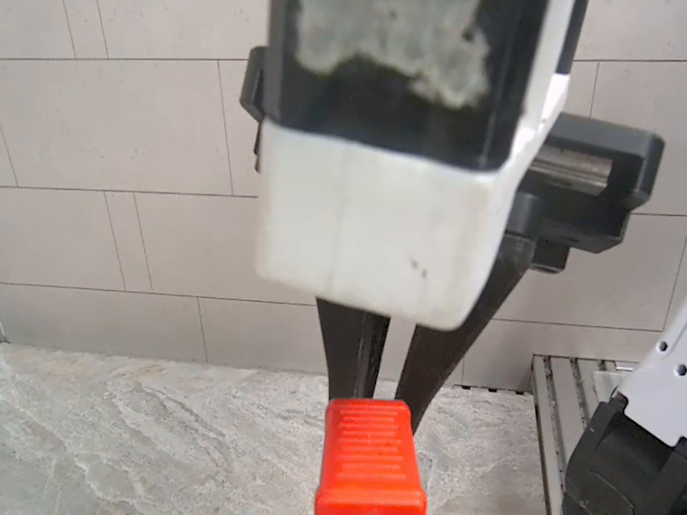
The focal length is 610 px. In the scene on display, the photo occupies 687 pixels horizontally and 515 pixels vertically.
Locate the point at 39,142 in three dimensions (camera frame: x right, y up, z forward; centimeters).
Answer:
(-35.3, 11.9, 73.7)

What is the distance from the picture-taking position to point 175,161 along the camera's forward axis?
0.711 m

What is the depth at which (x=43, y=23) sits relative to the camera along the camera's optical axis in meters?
0.685

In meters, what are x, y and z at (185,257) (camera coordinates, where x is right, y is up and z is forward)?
(-0.193, -0.005, 0.753)

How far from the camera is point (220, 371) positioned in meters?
0.699

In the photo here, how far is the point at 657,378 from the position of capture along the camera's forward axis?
338 mm

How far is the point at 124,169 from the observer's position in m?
0.728

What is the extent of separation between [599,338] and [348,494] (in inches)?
25.56

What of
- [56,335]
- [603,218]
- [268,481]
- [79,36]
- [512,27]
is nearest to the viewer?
[512,27]

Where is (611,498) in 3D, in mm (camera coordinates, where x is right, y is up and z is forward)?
(160, -136, 344)

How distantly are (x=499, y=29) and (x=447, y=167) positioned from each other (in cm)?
1.4

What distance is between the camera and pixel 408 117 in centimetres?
7.2

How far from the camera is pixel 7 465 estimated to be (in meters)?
0.567

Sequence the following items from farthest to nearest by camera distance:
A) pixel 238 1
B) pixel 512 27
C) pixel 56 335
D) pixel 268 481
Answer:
pixel 56 335, pixel 238 1, pixel 268 481, pixel 512 27

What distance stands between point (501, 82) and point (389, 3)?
0.048 feet

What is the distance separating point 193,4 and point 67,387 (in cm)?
40.5

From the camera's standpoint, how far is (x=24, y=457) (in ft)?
1.894

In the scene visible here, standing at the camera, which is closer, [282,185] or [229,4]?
[282,185]

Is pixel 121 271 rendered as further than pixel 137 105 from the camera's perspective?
Yes

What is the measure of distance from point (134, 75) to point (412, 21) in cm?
67.6

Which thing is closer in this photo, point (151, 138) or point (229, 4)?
point (229, 4)

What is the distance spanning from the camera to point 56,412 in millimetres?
639

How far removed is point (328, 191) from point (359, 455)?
2.48 inches
